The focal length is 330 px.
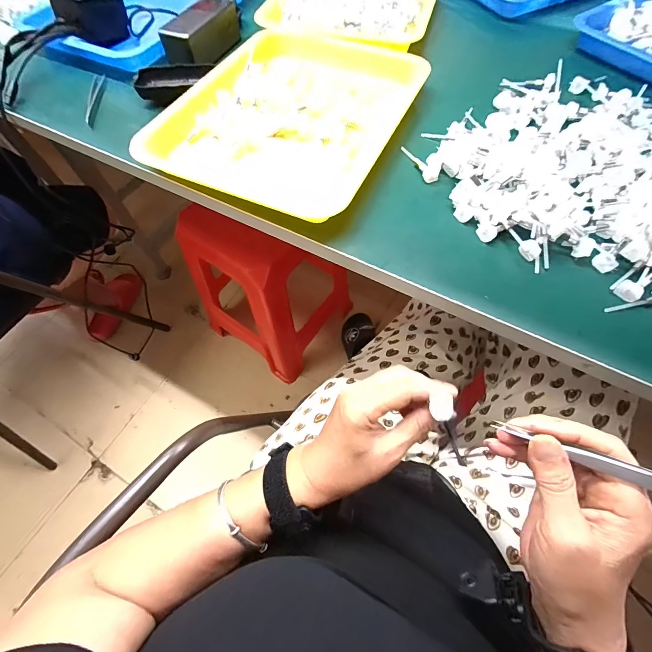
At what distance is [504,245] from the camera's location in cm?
33.3

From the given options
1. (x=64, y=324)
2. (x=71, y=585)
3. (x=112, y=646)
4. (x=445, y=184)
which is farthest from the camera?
(x=64, y=324)

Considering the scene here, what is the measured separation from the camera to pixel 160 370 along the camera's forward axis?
106.5cm

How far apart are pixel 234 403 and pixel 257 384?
89 millimetres

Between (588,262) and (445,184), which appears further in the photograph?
(445,184)

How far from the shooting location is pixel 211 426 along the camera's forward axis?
0.423 meters

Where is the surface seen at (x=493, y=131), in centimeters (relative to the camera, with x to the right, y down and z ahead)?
(18.7, -21.7, 37.2)

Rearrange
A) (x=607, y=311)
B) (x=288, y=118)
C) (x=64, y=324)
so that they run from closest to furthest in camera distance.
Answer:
(x=607, y=311) < (x=288, y=118) < (x=64, y=324)

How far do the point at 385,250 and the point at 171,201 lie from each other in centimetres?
132.0

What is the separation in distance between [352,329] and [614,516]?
2.770ft

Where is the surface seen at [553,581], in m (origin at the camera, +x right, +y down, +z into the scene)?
(0.136, 0.153, 0.199)

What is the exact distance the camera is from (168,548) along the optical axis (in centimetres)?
26.6

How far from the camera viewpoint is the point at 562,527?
19.7 centimetres

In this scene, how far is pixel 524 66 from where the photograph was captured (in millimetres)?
504

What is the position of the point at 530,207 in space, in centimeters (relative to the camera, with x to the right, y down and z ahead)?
(19.8, -11.5, 32.2)

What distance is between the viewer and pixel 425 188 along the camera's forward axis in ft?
1.212

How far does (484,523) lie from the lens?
14.99 inches

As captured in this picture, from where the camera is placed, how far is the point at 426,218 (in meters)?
0.350

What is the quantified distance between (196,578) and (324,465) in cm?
13.8

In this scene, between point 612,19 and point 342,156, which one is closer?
point 342,156

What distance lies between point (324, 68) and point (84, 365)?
1.112m

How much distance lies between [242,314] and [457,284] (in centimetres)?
96.3

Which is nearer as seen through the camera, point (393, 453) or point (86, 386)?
point (393, 453)
